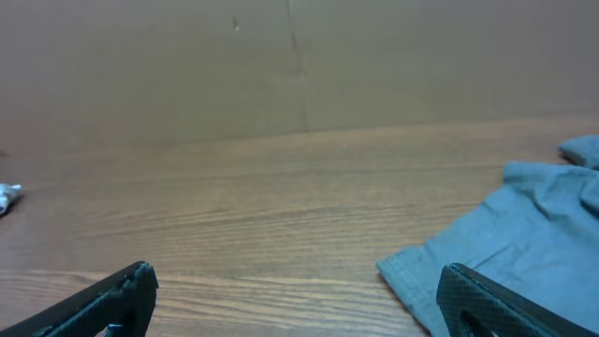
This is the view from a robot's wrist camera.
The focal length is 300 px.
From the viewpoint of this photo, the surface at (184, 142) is 69.9 cm away.
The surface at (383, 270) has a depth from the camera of 29.3 cm.
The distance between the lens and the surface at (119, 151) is 71.6 cm.
